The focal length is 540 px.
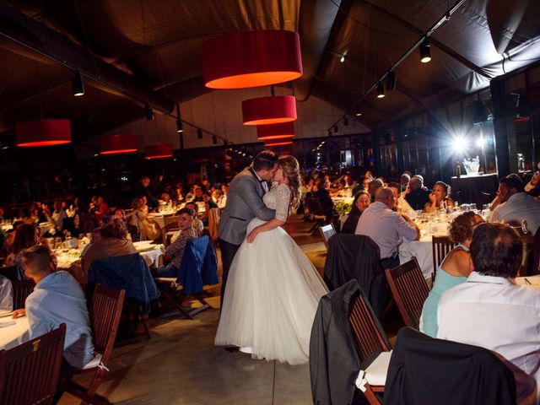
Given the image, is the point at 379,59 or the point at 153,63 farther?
the point at 153,63

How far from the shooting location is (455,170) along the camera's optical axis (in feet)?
45.3

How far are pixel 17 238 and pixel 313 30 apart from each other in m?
6.66

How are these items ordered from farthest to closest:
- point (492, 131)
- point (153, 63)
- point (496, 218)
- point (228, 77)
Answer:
point (153, 63) > point (492, 131) > point (496, 218) > point (228, 77)

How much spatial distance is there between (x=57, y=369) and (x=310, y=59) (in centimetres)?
1109

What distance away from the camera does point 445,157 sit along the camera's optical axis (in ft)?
48.2

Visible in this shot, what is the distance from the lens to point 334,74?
51.1 feet

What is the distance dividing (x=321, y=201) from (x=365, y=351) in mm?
9810

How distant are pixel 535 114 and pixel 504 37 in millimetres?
1677

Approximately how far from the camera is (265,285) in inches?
180

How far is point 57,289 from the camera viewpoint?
3506 millimetres

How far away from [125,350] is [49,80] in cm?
767

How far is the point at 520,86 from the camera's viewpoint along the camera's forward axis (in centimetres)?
954

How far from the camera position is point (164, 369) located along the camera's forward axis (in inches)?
183

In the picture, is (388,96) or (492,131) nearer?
(492,131)

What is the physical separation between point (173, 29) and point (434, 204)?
649 cm

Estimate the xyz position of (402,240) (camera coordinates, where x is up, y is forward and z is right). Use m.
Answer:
(-0.39, 5.46, 1.34)

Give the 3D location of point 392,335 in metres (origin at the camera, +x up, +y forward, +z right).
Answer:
(-1.22, 4.97, 1.13)

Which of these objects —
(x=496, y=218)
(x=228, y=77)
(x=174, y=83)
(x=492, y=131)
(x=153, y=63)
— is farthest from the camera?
(x=174, y=83)

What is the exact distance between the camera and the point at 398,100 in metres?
15.8

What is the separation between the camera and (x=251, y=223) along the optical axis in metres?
4.80

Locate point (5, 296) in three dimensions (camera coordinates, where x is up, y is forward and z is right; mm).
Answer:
(-737, 4223, -2072)
